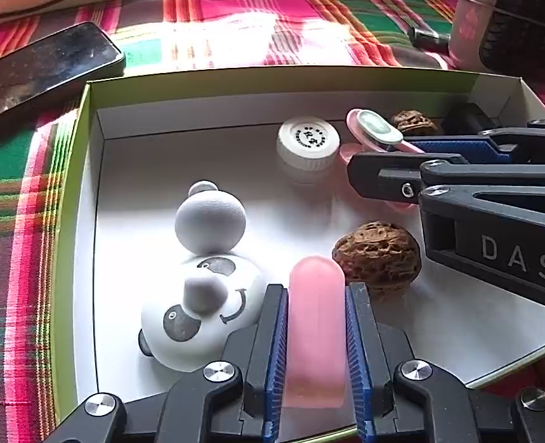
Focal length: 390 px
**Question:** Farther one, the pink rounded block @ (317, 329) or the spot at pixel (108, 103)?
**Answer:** spot at pixel (108, 103)

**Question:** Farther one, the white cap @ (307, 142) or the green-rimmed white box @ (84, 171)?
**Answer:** white cap

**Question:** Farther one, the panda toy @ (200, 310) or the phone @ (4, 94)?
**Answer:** phone

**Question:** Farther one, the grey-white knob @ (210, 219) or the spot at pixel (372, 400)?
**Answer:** grey-white knob @ (210, 219)

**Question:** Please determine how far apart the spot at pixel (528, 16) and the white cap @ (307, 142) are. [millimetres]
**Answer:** 190

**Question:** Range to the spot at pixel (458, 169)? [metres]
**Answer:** 0.102

